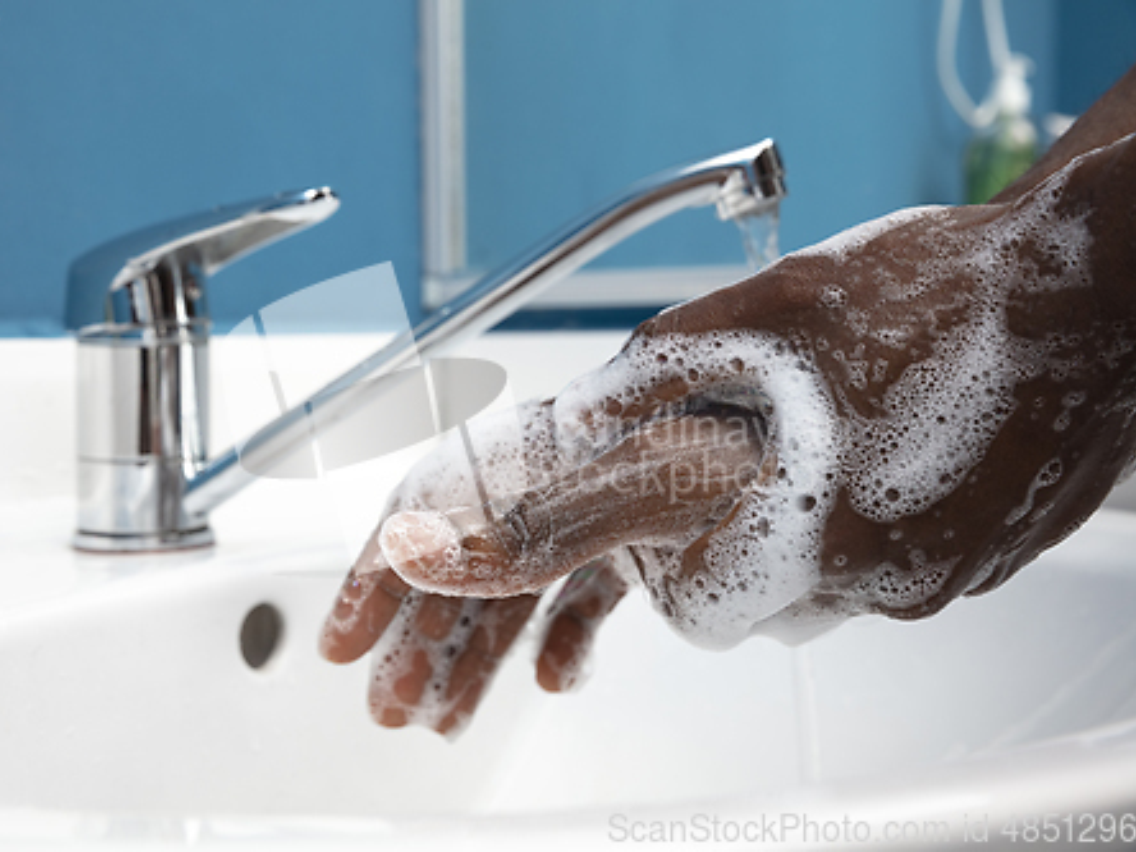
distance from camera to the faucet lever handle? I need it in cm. 58.0 cm
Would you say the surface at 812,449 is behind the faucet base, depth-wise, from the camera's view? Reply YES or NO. NO
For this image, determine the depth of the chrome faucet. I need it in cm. 58.7 cm
